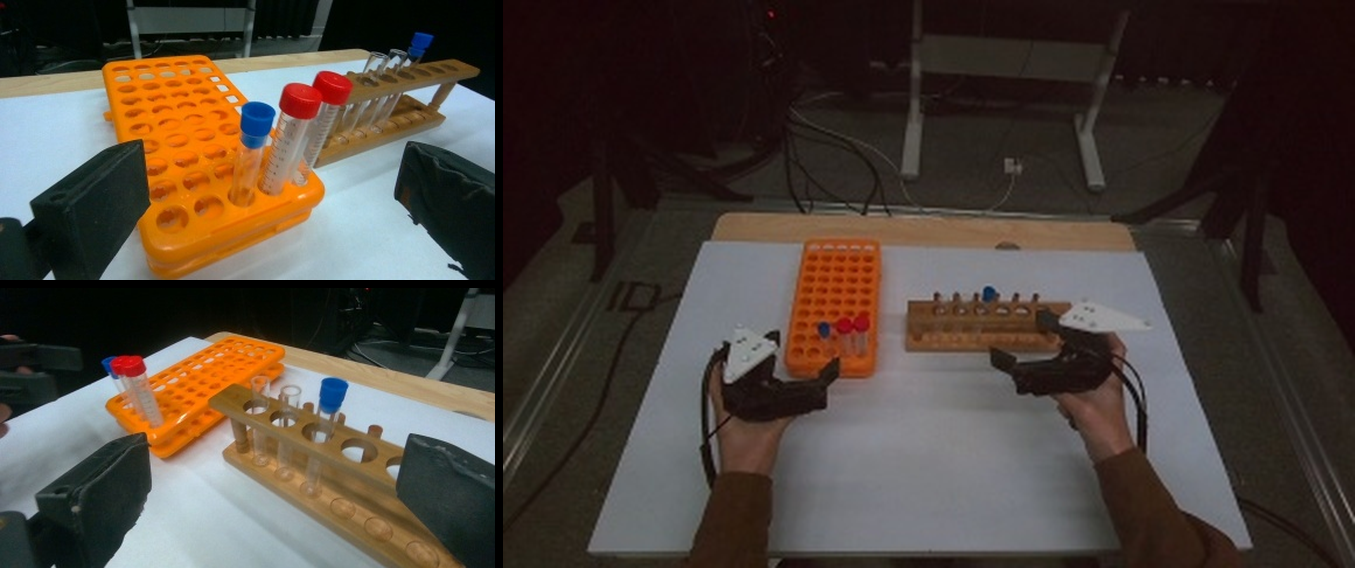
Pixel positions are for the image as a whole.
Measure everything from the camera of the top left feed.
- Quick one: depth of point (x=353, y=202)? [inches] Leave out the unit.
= 9.3
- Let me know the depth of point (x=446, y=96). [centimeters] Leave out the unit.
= 33.8
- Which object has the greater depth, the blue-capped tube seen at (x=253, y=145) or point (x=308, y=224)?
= point (x=308, y=224)
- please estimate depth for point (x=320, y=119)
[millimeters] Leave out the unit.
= 147
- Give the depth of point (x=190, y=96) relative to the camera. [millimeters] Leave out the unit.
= 250
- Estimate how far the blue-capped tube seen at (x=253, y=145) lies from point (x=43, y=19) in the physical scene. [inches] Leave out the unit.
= 75.3
